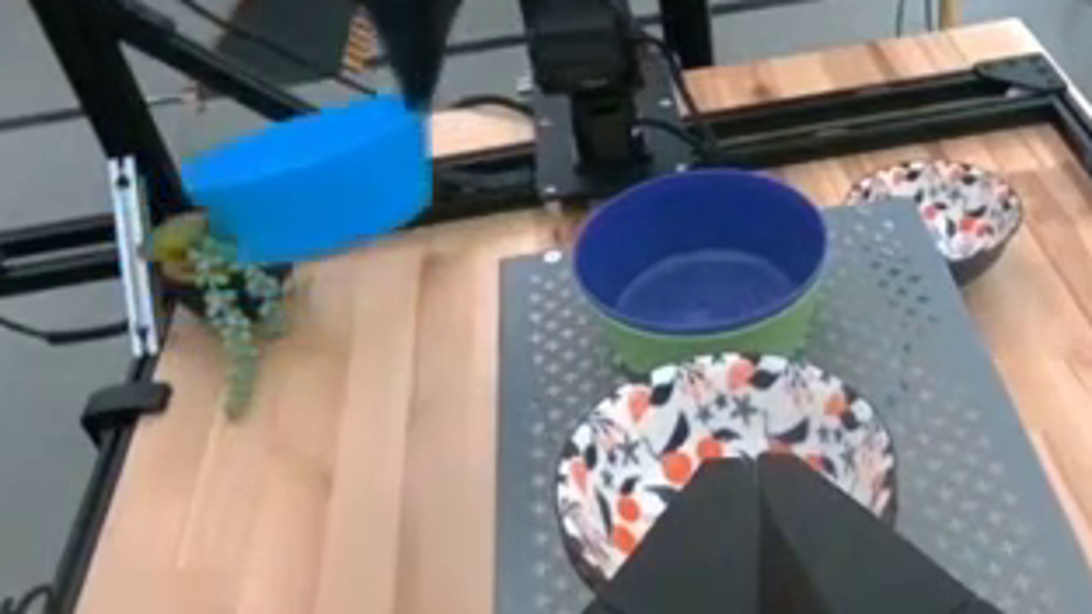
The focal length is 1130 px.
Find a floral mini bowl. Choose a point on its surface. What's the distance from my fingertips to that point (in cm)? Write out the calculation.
Where the fingertips would meet: pixel (759, 504), depth: about 10.9 cm
Floral mini bowl: pixel (720, 406), depth: about 43.4 cm
Ahead = object depth - fingertip depth = 43.4 - 10.9 = 32.5 cm
Right of the fingertips: about 1.7 cm
Down from the fingertips: about 1.8 cm
Total distance = sqrt(ahead^2 + right^2 + down^2) = sqrt(32.5^2 + 1.7^2 + 1.8^2) = 32.6 cm
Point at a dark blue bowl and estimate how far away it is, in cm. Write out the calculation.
Position in the image: (699, 263)
Edge pixels: (577, 251), (825, 251)
Size in the image = 825 - 577 = 248 px
Actual size: about 11.9 cm
Depth = focal length * actual size / size in the image = 1130 * 11.9 / 248 = 54.2 cm
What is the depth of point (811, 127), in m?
0.96
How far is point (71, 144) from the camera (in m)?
2.96
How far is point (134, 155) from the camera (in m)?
0.86
